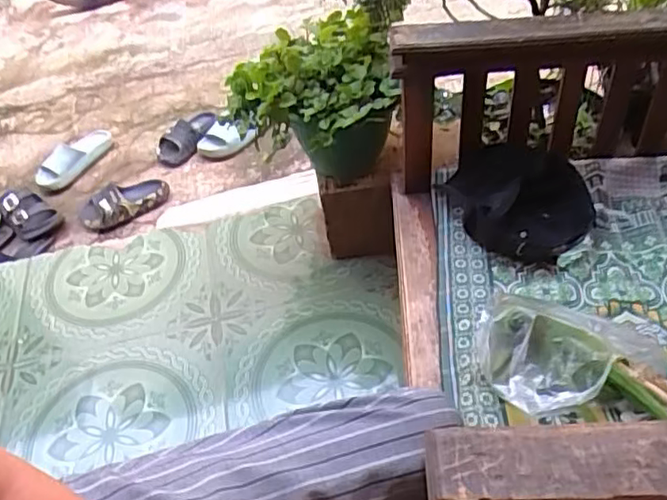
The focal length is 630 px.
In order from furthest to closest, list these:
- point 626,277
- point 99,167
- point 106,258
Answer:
point 99,167 > point 106,258 > point 626,277

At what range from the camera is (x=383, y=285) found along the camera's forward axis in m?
1.267

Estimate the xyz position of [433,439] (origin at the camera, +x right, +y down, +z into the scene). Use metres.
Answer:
(0.073, 0.137, 0.455)

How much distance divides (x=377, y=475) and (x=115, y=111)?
190.7cm

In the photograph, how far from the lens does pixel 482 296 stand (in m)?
0.843

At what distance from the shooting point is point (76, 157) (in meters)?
1.806

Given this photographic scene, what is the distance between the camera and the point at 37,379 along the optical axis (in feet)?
3.901

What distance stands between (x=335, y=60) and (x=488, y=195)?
0.365 metres

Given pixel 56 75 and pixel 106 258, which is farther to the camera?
pixel 56 75

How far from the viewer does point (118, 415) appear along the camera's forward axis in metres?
1.132

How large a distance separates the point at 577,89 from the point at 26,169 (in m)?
1.632

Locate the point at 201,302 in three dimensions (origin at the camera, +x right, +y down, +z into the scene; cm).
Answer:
(-27.0, 10.8, 128.4)

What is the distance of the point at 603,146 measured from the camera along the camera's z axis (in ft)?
3.584

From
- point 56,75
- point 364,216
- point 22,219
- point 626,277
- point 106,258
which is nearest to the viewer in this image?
point 626,277

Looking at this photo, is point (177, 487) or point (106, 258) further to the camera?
point (106, 258)

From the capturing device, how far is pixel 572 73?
90.0 centimetres

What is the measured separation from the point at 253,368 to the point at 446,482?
2.568ft

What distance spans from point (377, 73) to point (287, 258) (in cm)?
46.6

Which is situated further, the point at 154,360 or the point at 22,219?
the point at 22,219

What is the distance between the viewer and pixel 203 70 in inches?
88.33

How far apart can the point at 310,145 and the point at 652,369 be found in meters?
0.628

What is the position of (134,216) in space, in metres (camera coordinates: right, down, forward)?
(-0.519, -0.088, 1.634)

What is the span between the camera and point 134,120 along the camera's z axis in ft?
6.722
